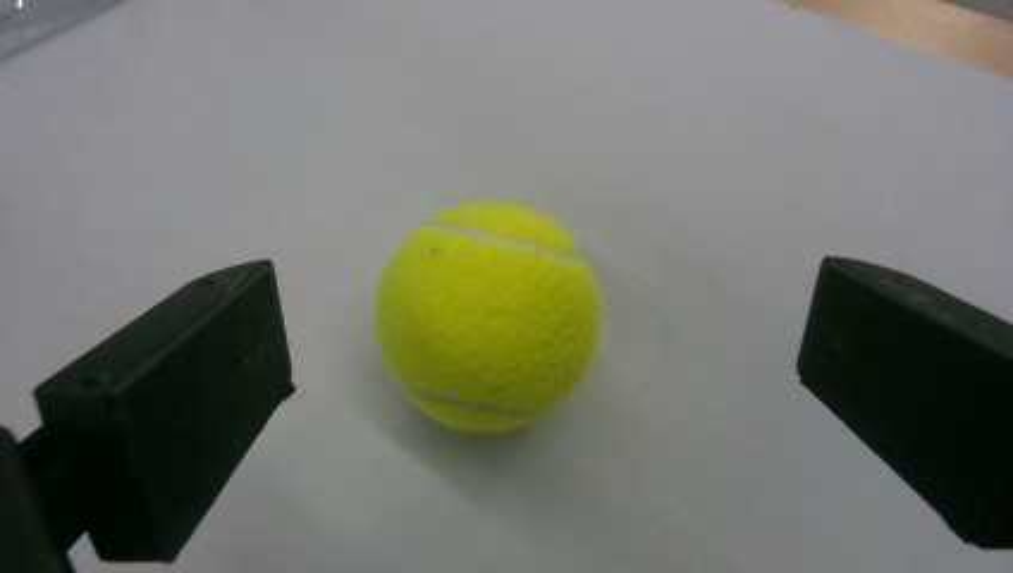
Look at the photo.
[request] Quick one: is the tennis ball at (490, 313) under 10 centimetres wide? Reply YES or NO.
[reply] YES.
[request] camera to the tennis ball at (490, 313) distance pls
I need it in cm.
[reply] Roughly 12.7 centimetres.
